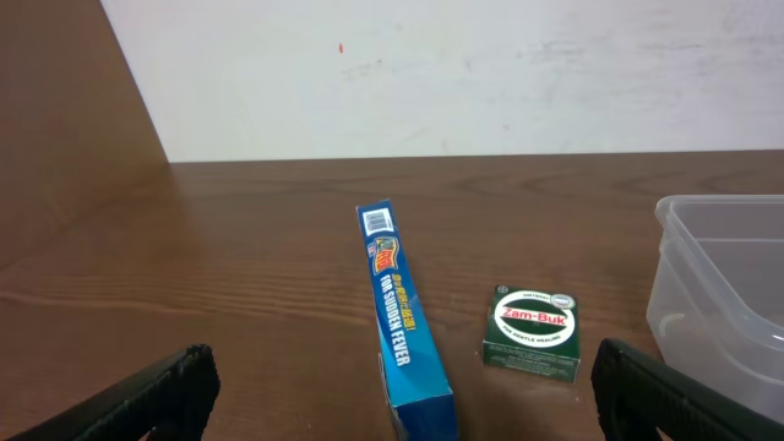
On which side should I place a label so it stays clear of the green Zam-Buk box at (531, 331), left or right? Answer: left
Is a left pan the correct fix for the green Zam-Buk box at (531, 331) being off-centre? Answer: no
